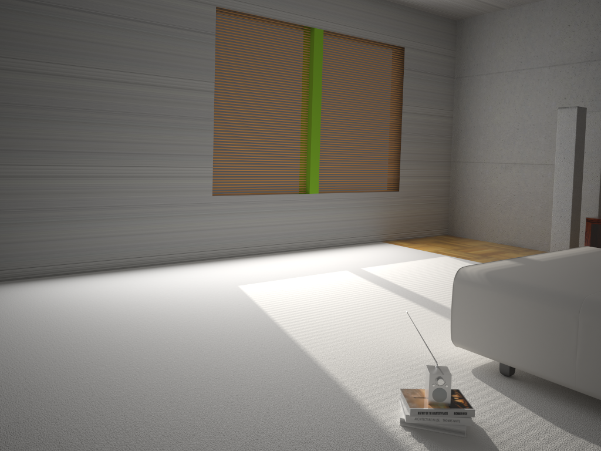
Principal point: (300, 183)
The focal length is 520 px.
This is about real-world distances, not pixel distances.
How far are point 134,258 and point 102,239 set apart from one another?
0.36 meters

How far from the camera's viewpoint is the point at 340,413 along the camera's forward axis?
2.24 metres

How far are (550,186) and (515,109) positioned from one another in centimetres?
111

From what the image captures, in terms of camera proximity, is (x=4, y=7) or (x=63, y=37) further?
(x=63, y=37)

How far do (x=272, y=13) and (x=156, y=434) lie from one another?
182 inches

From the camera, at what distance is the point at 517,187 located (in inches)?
268

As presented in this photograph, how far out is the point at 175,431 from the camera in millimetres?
2053

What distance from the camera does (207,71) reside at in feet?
17.3

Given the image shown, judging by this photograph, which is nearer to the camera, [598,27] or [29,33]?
[29,33]

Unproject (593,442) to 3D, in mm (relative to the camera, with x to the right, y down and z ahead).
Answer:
(1166, 1028, 2064)

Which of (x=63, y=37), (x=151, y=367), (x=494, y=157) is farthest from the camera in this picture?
(x=494, y=157)

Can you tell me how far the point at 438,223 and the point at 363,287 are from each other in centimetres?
347

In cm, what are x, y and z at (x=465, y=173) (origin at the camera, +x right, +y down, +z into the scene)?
(237, -15, 746)

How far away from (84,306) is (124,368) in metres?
1.22

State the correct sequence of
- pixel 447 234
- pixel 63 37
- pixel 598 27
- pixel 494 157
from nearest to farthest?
pixel 63 37
pixel 598 27
pixel 494 157
pixel 447 234

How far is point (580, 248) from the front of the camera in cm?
363

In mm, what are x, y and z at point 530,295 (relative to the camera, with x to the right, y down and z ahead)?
(1101, 531, 2479)

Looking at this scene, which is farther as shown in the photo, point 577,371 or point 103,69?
point 103,69

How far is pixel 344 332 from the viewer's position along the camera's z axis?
328 centimetres

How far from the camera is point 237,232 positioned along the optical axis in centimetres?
558

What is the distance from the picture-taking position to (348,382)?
255 cm

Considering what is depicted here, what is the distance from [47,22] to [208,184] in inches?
80.5

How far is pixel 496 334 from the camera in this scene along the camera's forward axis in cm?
261
